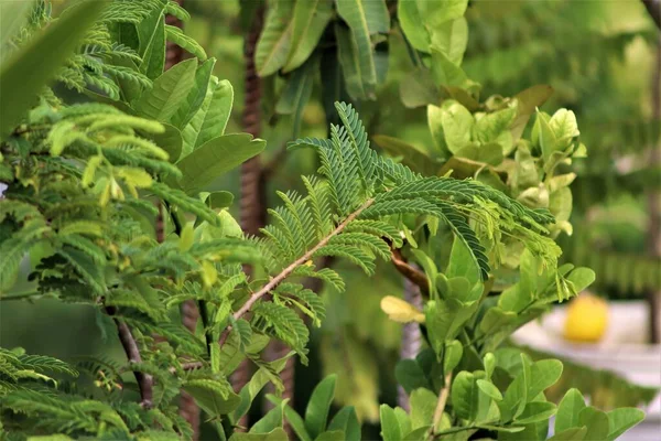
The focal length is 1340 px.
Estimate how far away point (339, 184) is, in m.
1.044
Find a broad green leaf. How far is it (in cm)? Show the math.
Position in the image: (216, 159)
Endpoints: (180, 180), (260, 139)
Span in pixels = √((260 - 180)² + (180 - 139)²) = 90 px
Physical span ≈ 7.0 cm
Distance = focal length × physical span / span in pixels = 1340 × 7.0 / 90 = 104.2 cm
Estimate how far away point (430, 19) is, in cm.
145.9
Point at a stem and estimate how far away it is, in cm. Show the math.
Position in the image: (299, 261)
Endpoints: (234, 316), (374, 200)
Span in pixels = √((374 - 234)² + (316 - 200)²) = 182 px
Physical span ≈ 14.0 cm
Distance = focal length × physical span / span in pixels = 1340 × 14.0 / 182 = 103.1 cm
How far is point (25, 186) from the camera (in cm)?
91.2
